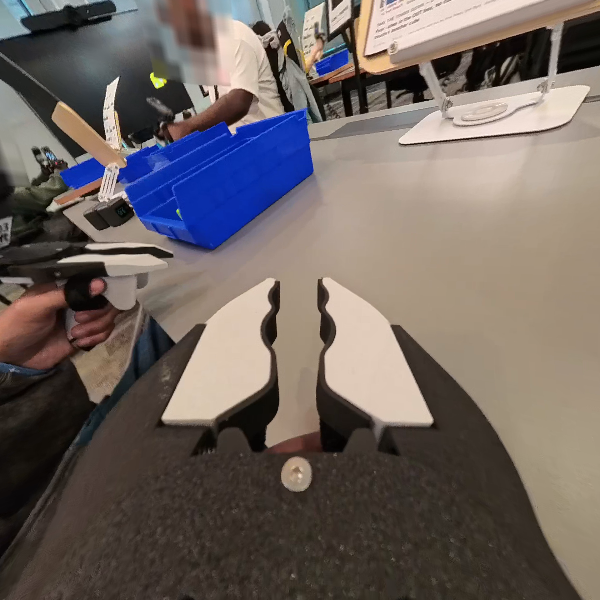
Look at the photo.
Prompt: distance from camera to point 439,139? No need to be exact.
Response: I'd estimate 40 centimeters.

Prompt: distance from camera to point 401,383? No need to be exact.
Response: I'd estimate 7 centimeters.

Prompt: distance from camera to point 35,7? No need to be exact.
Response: I'd estimate 307 centimeters.

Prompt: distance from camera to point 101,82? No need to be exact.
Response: I'd estimate 284 centimeters.

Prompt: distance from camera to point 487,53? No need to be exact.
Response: I'd estimate 168 centimeters.

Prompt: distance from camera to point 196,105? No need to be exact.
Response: I'd estimate 376 centimeters.

